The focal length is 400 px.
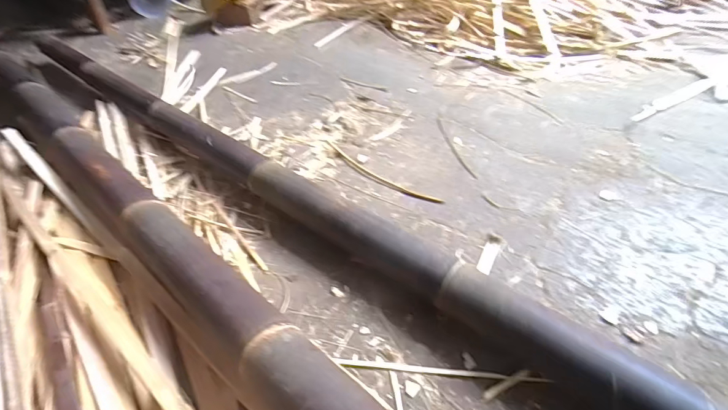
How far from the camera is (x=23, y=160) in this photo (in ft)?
3.314

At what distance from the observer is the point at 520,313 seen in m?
0.592

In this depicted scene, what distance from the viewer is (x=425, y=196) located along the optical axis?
3.013ft

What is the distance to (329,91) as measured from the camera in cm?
132.5

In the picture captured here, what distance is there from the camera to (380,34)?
1.608 m

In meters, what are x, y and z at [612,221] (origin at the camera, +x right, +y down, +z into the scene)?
(0.507, 0.033, 0.824)

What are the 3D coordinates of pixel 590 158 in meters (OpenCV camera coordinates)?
(0.542, -0.111, 0.968)

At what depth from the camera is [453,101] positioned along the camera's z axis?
1216 millimetres

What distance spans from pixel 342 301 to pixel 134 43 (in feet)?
5.340

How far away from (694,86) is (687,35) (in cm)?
32.6

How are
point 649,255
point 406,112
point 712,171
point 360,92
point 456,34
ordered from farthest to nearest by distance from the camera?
point 456,34 → point 360,92 → point 406,112 → point 712,171 → point 649,255

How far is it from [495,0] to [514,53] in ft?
0.815

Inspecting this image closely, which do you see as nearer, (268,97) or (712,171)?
(712,171)

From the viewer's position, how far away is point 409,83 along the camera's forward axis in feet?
4.322

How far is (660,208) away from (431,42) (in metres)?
0.979

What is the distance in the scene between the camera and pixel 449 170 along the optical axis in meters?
0.981

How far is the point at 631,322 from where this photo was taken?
0.676 meters

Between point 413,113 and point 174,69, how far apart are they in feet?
2.619

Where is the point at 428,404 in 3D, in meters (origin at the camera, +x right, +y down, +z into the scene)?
(0.097, 0.300, 0.607)

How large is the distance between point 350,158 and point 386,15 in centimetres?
91.6

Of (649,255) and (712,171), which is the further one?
(712,171)

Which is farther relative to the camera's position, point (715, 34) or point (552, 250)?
point (715, 34)

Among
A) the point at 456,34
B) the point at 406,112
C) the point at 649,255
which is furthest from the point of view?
the point at 456,34
